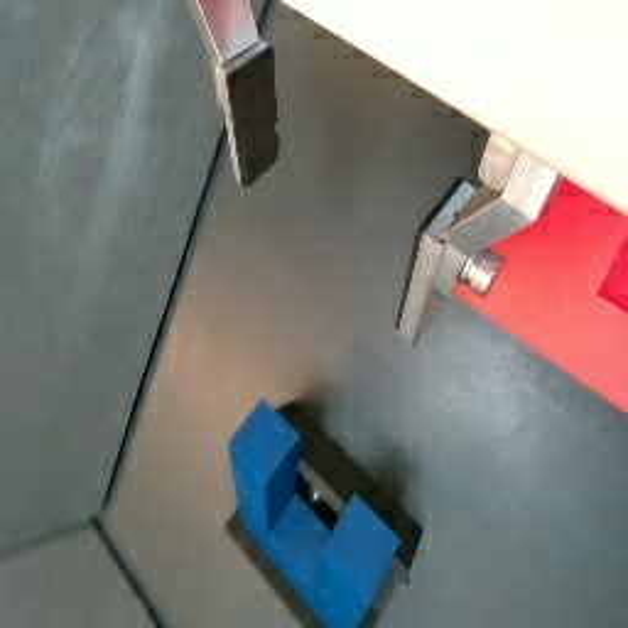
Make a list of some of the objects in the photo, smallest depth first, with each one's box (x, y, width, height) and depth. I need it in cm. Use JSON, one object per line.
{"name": "red board", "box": [456, 182, 172, 230], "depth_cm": 18.3}
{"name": "blue plastic block", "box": [314, 496, 86, 130], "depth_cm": 19.8}
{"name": "blue plastic block", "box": [231, 402, 68, 128], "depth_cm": 22.2}

